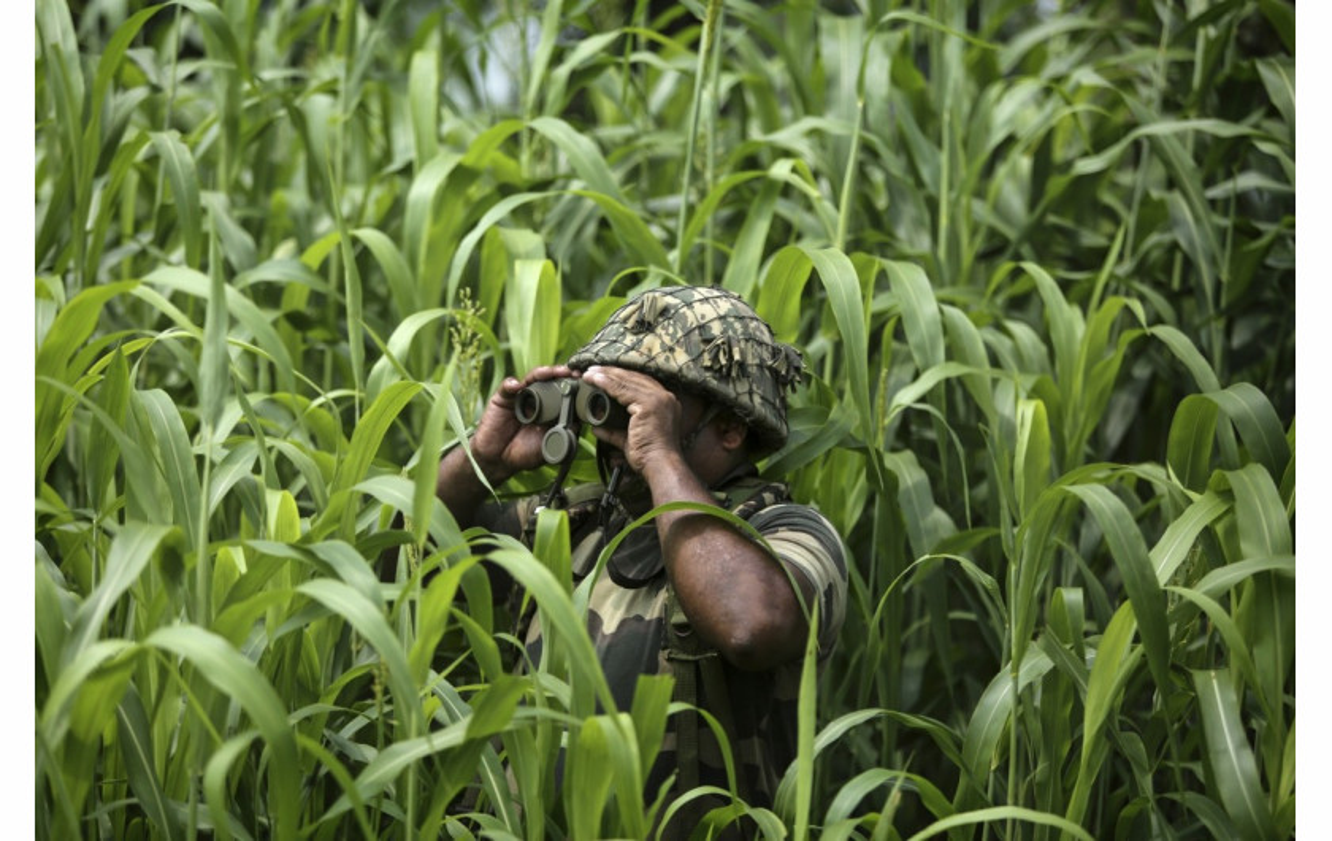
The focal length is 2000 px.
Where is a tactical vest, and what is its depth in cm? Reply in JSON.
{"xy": [677, 624], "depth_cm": 257.1}
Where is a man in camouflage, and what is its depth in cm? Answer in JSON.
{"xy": [685, 554], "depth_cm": 252.4}
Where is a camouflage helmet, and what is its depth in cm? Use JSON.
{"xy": [703, 353], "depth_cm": 265.2}
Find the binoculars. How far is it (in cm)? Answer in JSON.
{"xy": [566, 413], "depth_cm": 265.2}
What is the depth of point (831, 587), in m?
2.575
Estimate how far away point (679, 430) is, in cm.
267.1
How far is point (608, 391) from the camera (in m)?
2.628
